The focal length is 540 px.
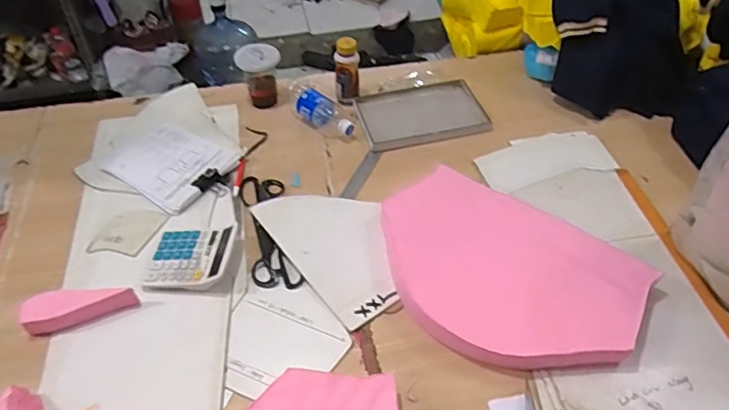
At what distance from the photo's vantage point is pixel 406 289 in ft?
2.642

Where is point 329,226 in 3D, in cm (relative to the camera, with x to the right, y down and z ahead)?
(-5.9, 3.6, 92.5)

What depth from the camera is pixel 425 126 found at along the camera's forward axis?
1102 mm

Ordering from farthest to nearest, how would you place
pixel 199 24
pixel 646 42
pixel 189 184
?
pixel 199 24 > pixel 646 42 > pixel 189 184

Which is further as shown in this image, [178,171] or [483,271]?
[178,171]

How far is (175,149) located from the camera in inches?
42.86

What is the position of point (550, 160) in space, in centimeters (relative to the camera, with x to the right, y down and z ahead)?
(36.6, -8.7, 105.7)

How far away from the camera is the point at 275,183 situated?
3.366 feet

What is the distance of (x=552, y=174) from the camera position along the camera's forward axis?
103.4 centimetres

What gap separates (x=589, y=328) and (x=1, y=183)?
107.9cm

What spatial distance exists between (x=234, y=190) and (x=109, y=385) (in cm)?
39.8

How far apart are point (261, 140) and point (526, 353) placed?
2.221ft

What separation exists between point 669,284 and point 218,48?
7.145 feet

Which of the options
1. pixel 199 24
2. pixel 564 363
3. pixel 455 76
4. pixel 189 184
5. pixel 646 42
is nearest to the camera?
pixel 564 363

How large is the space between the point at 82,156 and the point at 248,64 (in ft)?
1.268

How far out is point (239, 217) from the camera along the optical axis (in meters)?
0.959

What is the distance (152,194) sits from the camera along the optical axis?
1007 mm

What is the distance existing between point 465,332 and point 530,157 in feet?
1.502

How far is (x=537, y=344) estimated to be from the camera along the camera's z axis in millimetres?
740

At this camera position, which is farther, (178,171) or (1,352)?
(178,171)

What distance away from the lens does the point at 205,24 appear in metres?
2.707

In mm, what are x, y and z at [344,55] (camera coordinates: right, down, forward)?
(-42, -318, 1141)

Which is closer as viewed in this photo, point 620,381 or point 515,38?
point 620,381
